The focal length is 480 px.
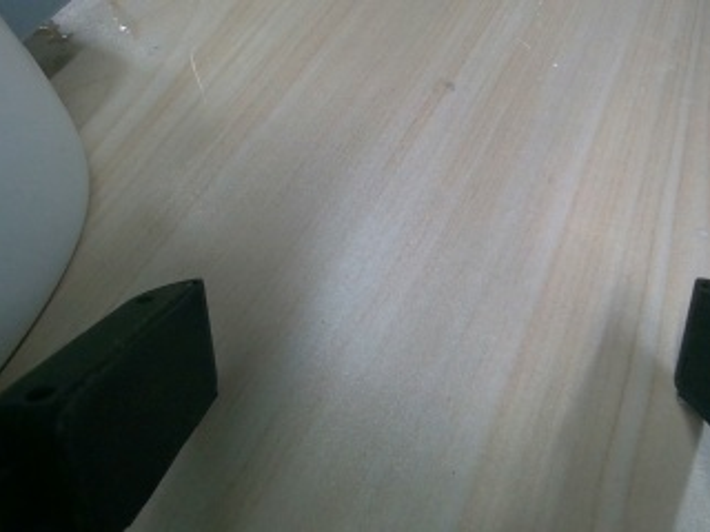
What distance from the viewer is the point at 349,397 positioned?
9.7cm

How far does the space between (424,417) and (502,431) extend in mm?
15

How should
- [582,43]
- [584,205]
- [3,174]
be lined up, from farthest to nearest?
1. [582,43]
2. [584,205]
3. [3,174]

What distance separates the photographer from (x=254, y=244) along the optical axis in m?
0.12

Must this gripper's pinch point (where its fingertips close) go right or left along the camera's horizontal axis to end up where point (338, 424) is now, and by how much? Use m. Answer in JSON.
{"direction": "left", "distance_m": 0.023}

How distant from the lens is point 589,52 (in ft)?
0.45

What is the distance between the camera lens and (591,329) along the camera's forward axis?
100 millimetres

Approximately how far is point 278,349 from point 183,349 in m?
0.03

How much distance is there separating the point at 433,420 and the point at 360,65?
0.10 meters

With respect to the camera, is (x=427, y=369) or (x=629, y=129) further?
(x=629, y=129)

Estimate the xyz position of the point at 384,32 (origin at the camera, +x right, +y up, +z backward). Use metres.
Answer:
(0.009, 0.071, -0.146)

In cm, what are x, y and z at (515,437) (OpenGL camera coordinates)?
(3.1, -3.4, -9.1)

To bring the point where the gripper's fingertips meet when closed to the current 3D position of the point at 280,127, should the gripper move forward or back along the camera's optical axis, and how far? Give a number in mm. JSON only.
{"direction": "forward", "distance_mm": 18}

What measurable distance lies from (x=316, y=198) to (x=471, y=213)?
0.04m

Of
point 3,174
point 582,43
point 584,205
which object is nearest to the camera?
point 3,174

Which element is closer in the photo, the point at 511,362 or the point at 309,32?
the point at 511,362

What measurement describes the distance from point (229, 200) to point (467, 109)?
6.7cm

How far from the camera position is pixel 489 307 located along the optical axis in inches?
4.08

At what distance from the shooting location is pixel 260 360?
0.10 meters

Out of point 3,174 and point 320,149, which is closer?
point 3,174

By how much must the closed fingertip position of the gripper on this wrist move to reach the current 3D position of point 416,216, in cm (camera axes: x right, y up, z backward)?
(-0.5, 2.0, -0.3)

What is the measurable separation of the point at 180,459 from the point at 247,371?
2.0cm

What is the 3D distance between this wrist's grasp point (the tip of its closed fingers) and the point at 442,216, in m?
0.02

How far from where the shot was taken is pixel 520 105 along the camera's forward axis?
0.425ft

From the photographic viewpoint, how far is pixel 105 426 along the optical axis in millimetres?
61

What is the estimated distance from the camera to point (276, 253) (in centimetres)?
11.3

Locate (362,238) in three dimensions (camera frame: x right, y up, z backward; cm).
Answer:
(0.2, 0.7, -11.4)
